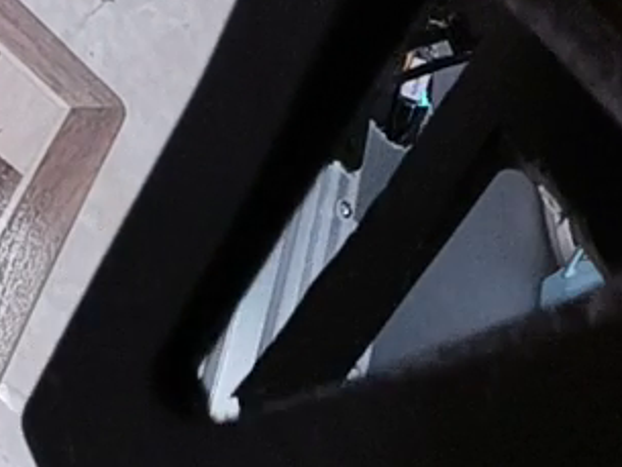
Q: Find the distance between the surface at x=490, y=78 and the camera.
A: 3.7 in or so.
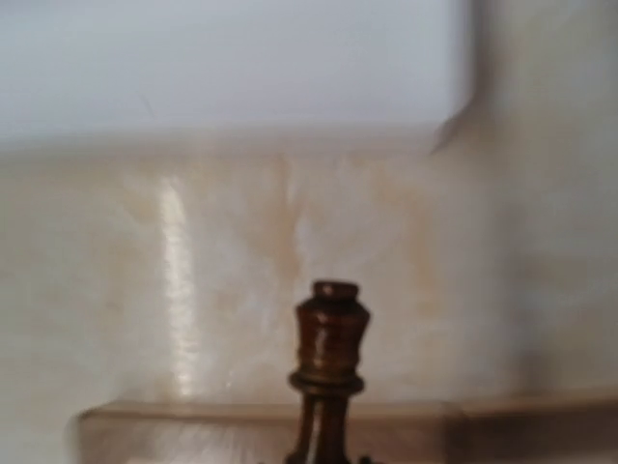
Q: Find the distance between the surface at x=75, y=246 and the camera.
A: 7.9 in or so.
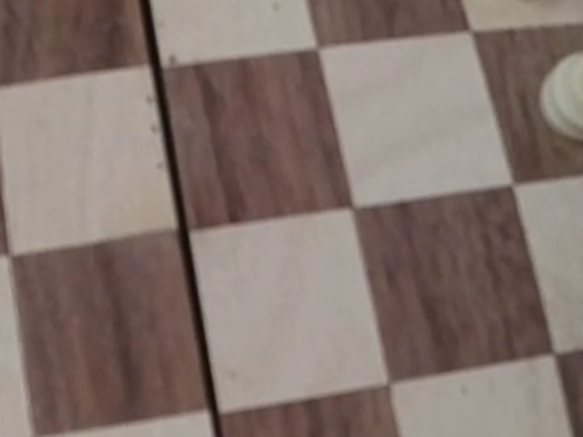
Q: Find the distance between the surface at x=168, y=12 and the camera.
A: 6.7 in or so.
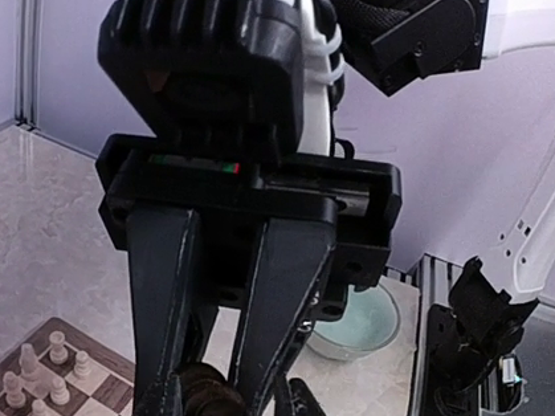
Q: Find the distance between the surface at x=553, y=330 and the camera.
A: 24.2 in or so.
